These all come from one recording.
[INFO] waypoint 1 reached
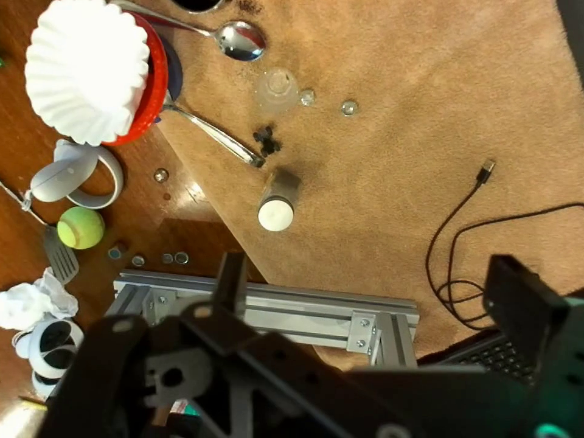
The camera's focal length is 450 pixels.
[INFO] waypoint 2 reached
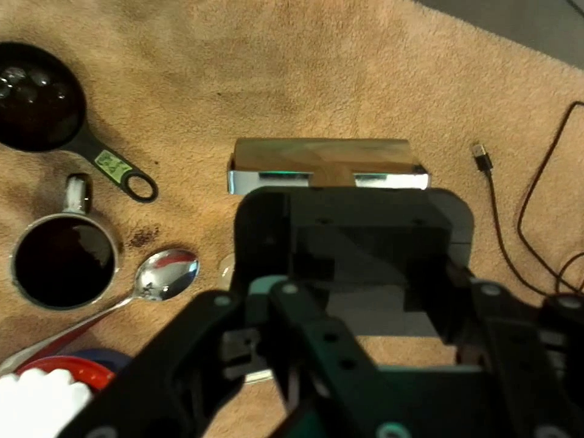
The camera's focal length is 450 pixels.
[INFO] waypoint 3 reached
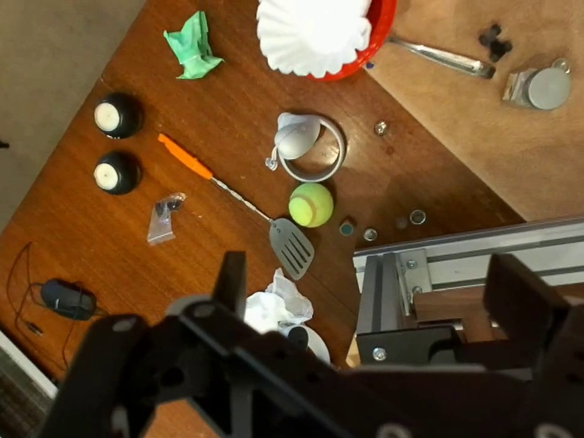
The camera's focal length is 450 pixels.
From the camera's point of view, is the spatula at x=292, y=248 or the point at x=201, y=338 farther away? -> spatula at x=292, y=248
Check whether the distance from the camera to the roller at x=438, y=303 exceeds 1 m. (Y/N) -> N
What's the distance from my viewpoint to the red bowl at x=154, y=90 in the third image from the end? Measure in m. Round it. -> 0.49
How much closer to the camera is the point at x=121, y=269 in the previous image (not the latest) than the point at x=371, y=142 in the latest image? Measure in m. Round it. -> 0.22
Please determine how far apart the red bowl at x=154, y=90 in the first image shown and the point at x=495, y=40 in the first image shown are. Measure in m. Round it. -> 0.40
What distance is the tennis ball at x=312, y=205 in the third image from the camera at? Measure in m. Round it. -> 0.61
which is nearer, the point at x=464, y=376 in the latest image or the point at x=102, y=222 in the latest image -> point at x=464, y=376 in the latest image
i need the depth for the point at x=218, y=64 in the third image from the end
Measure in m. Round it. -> 0.56
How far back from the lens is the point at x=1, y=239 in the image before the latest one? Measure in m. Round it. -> 0.38
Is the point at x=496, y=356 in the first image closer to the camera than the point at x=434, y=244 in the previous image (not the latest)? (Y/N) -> N
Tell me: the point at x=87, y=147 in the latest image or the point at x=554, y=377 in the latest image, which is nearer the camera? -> point at x=554, y=377 in the latest image
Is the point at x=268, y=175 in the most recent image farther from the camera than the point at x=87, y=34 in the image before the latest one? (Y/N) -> Y
